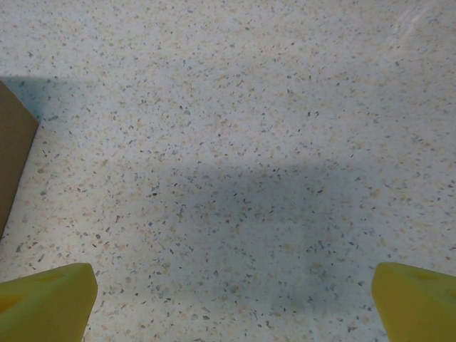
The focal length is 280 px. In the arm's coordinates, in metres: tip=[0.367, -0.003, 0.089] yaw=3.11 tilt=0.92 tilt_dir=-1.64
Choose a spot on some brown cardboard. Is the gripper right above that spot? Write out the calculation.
Brown cardboard: at (18, 124)
Where the gripper would land: (227, 292)
Error right in the image ≈ -0.140 m
Error up in the image ≈ 0.102 m
Image right, in the arm's axes = (cos(yaw), sin(yaw)) = (cos(3.11), sin(3.11)) = (-1.000, 0.032)
Image up, in the arm's axes = (-sin(yaw), cos(yaw)) = (-0.032, -1.000)
Move = error right × image right + error up × image up = -0.140 × (-1.000, 0.032) + 0.102 × (-0.032, -1.000) = (0.137, -0.106) m
Target = tip + move = (0.367, -0.003) + (0.137, -0.106) = (0.504, -0.109) m
Length of the move = √(0.137² + (-0.106)²) = 0.173 m
Lined up (within 0.02 m)? 0.173 ≥ 0.02, so no
